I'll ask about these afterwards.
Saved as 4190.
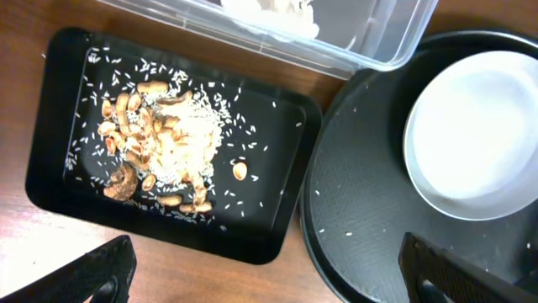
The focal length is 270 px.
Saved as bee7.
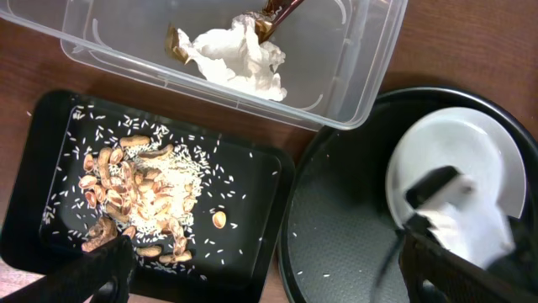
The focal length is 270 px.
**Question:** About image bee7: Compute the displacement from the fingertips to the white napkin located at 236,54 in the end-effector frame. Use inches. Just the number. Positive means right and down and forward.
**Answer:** (-1.3, -1.6, 8.3)

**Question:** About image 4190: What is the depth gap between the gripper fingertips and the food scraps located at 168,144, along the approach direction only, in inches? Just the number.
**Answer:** 8.0

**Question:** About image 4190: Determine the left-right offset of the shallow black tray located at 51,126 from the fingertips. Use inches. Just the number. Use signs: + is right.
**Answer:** -8.8

